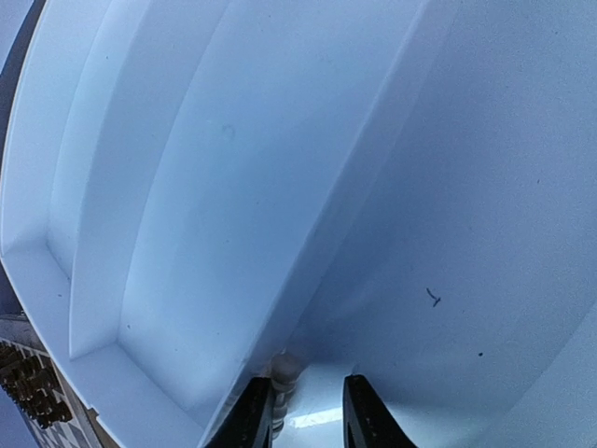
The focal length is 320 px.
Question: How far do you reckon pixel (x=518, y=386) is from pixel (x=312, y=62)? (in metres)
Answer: It's about 0.12 m.

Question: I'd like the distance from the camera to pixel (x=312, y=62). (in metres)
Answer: It's roughly 0.09 m from the lens.

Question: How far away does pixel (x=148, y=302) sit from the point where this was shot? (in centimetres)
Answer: 13 cm or so.

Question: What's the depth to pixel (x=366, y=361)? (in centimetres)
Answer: 9 cm from the camera.

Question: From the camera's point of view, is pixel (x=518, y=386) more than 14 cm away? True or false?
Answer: false

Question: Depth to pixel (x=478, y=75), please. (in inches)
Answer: 3 in or so.

